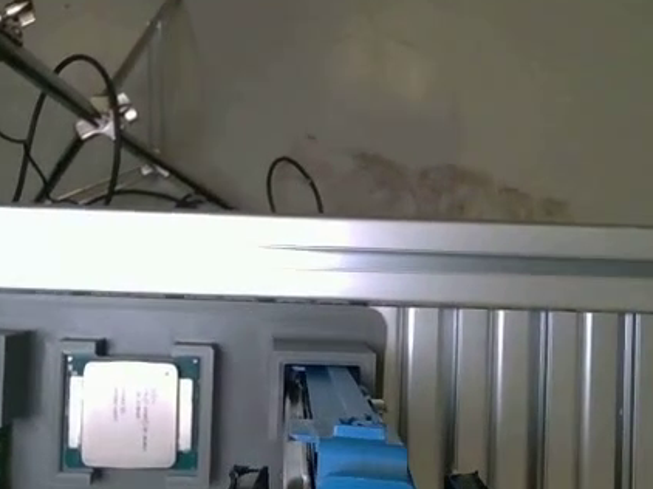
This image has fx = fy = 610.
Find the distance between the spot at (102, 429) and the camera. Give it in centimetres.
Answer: 23.3 centimetres.
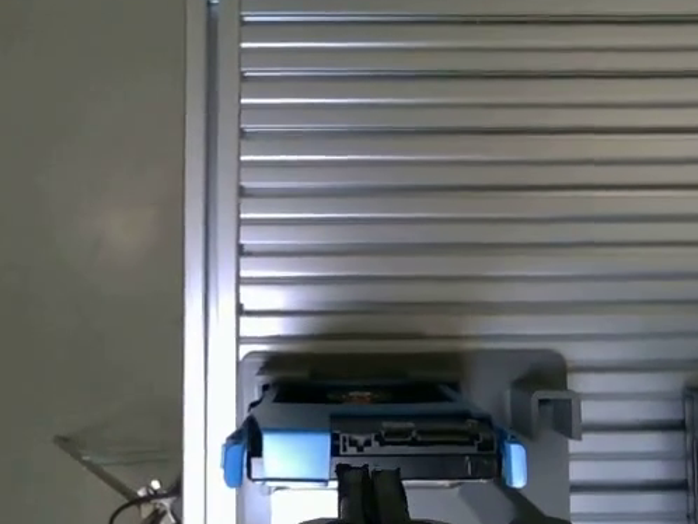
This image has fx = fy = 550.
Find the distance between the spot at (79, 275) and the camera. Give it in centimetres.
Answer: 118.4 centimetres.
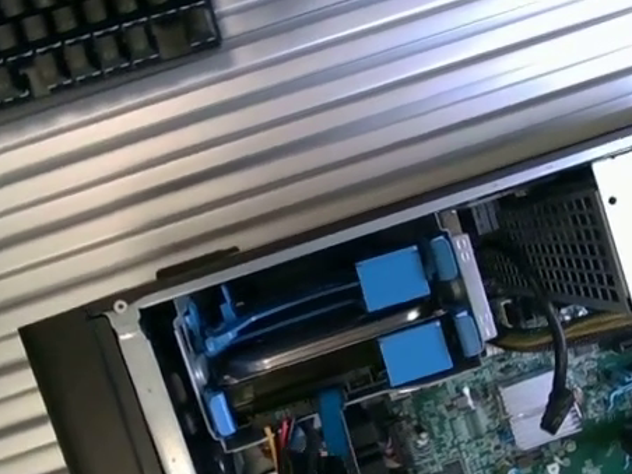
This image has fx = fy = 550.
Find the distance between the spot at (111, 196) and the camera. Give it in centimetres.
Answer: 36.9 centimetres.
